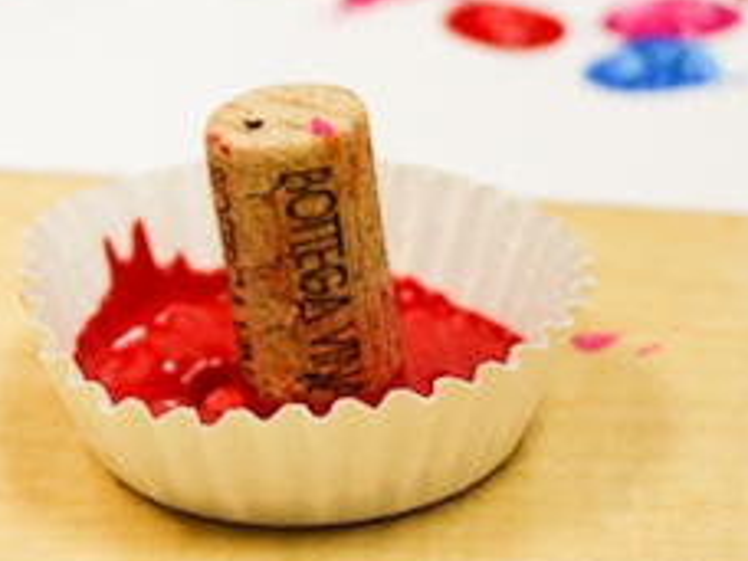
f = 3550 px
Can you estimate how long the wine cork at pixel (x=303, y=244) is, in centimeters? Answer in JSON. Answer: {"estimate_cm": 4.2}
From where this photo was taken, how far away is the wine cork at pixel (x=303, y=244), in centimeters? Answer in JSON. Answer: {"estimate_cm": 45.7}
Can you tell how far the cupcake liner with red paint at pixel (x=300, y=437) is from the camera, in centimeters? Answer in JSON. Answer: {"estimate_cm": 44.6}
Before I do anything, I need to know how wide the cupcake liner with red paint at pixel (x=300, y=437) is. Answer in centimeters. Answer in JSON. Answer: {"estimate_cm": 6.6}
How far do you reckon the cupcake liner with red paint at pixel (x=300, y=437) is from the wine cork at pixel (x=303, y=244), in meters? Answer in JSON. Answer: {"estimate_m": 0.026}
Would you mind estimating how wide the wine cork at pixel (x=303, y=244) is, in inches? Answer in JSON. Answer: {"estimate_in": 0.8}
